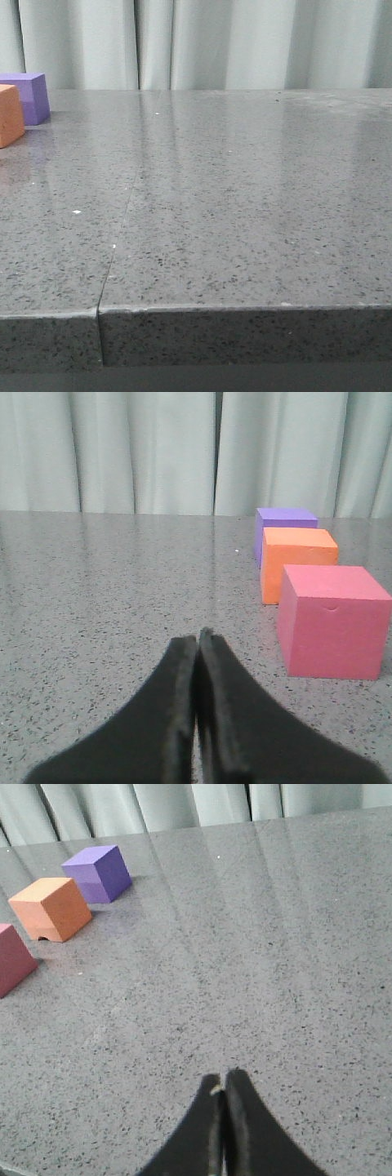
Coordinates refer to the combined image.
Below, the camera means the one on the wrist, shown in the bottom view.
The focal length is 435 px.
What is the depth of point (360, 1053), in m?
0.302
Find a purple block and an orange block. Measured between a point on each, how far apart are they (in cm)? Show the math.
Purple block: pixel (98, 873), depth ≈ 58.2 cm
Orange block: pixel (52, 910), depth ≈ 52.4 cm
Offset in the image plane ≈ 7.0 cm
Depth offset = 58.2 - 52.4 = 5.8 cm
Straight-line distance = √(offset in the image plane² + depth offset²) = √(7.0² + 5.8²) = 9.1 cm
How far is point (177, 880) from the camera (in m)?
0.608
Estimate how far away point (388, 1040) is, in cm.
30.5
